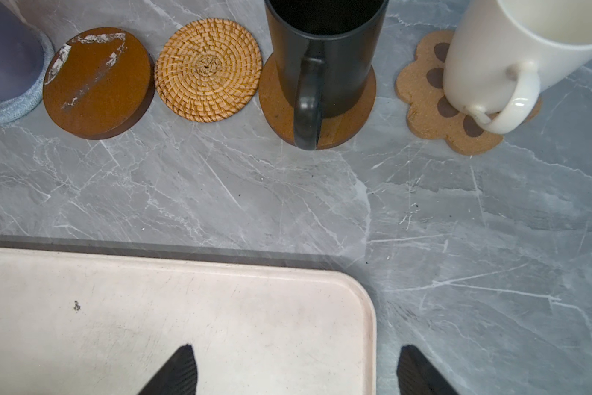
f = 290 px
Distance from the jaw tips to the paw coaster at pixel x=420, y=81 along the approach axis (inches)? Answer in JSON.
{"value_in": 8.8}
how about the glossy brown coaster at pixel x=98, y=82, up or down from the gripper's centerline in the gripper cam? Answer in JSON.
{"value": "up"}
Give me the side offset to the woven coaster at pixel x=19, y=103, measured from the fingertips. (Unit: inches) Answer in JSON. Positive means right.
{"right_in": -11.2}
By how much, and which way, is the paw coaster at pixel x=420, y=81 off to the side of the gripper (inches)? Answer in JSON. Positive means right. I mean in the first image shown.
{"right_in": 4.2}
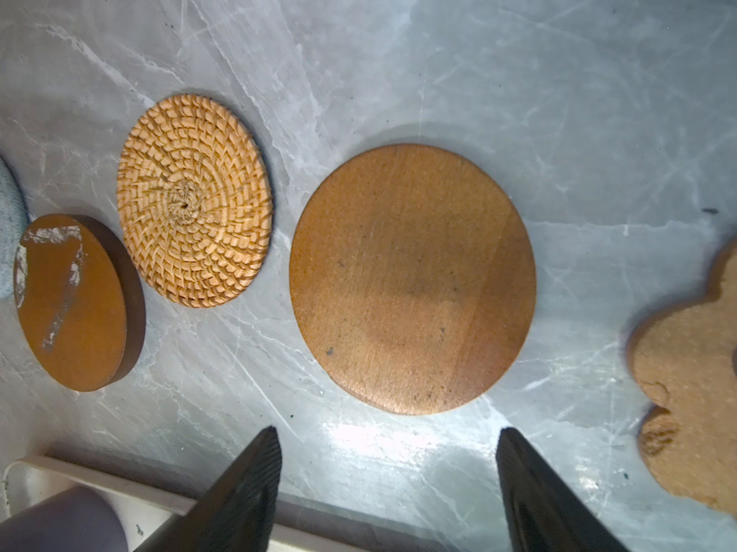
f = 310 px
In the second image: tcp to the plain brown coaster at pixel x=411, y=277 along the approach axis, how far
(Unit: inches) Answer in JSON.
{"value_in": 2.2}
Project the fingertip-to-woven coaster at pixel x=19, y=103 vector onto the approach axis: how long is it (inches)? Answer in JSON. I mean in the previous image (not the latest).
{"value_in": 9.1}
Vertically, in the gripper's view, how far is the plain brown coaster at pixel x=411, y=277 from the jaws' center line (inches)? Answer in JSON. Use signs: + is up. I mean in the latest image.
{"up_in": 1.0}
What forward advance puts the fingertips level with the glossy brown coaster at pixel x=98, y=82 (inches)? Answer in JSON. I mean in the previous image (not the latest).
{"value_in": 9.2}
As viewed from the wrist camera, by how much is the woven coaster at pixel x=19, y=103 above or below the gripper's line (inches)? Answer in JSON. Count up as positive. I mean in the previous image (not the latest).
{"up_in": 1.6}
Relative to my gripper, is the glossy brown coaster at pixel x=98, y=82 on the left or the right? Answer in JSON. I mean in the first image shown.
{"value": "left"}
